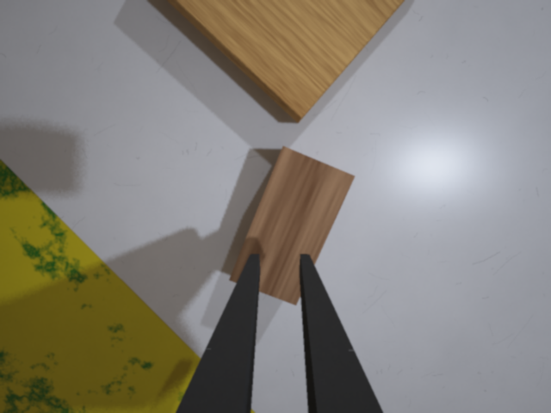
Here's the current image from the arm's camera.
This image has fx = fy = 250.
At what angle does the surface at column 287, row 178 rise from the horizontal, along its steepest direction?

0 degrees

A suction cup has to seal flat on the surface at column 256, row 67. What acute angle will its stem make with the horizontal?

89 degrees

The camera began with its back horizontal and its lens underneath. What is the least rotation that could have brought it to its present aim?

9 degrees

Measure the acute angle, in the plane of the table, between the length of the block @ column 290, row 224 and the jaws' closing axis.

68 degrees

